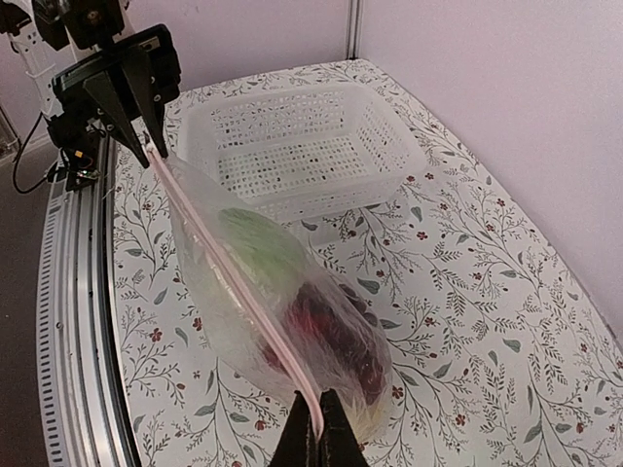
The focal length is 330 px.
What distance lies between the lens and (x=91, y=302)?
1.379 ft

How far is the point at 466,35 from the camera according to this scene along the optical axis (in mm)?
527

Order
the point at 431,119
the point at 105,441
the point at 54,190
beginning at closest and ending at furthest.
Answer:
the point at 105,441 < the point at 54,190 < the point at 431,119

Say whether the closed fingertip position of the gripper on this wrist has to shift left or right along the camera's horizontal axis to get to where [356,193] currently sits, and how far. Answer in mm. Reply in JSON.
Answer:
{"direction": "right", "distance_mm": 58}

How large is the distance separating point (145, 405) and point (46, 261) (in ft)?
1.077

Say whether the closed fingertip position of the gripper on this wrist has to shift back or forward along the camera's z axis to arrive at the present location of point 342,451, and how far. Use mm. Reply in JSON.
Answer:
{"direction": "back", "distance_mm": 33}

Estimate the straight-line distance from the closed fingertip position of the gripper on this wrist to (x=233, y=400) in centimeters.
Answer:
30.9

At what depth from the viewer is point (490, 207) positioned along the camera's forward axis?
0.538 metres

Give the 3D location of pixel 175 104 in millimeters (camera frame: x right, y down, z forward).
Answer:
(-338, -312, 729)

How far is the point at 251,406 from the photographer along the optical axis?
1.134 ft

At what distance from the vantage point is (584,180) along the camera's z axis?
15.91 inches

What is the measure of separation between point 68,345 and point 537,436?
656 millimetres

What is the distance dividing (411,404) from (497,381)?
12.5 cm

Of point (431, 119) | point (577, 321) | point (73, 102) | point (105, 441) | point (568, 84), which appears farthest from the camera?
point (431, 119)

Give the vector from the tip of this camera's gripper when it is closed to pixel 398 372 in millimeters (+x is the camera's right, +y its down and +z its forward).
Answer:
(104, 120, 280)

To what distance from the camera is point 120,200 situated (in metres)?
0.535

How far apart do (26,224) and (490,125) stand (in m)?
0.951

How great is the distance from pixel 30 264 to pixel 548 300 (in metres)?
0.881

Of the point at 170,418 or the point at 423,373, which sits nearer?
the point at 170,418

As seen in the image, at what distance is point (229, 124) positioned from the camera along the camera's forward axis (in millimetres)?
567

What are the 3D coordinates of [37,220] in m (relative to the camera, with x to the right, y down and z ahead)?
(-0.551, -0.022, 0.505)

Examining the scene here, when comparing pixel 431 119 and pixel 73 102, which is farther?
pixel 431 119

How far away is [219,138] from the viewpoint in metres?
0.580

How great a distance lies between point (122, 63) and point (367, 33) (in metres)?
0.836

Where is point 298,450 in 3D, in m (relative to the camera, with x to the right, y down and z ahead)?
(-0.003, 0.048, 0.061)

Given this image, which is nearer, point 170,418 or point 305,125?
point 170,418

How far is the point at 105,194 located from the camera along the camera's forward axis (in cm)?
54.8
